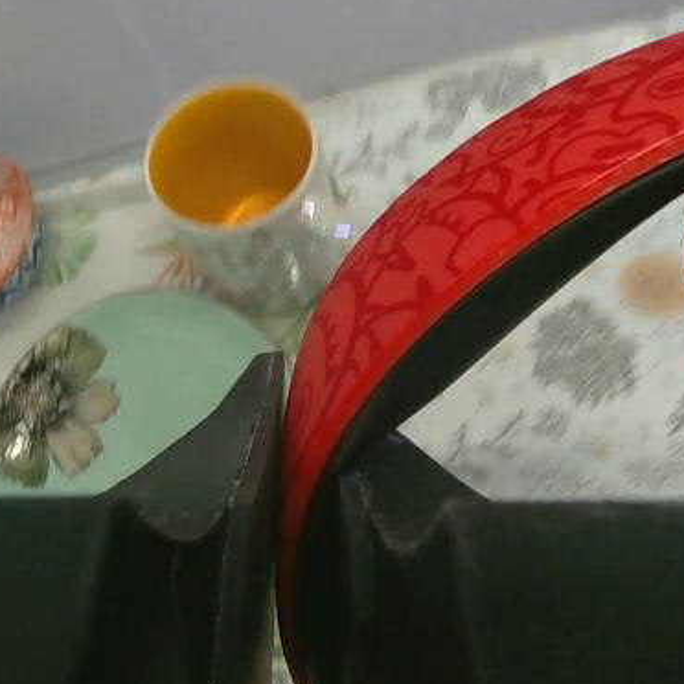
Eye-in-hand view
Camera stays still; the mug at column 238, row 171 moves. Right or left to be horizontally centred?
Right
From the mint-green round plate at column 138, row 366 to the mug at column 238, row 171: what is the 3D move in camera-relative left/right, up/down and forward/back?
2.5 inches to the right, 4.4 inches up, 1.4 inches back
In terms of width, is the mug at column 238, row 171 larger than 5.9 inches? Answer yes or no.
No
